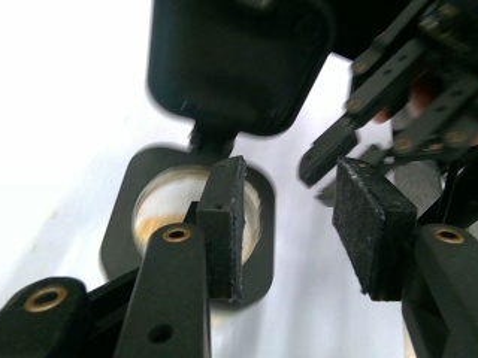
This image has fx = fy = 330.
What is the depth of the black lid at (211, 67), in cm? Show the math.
True size ≈ 7.6 cm
Edge pixels: (150, 67), (320, 67)
Size in the image = 320 − 150 = 170 px
Depth = focal length × true size / size in the image = 330 × 7.6 / 170 = 14.8 cm
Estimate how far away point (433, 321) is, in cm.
6.3
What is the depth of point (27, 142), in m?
0.226
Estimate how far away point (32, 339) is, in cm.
4.8
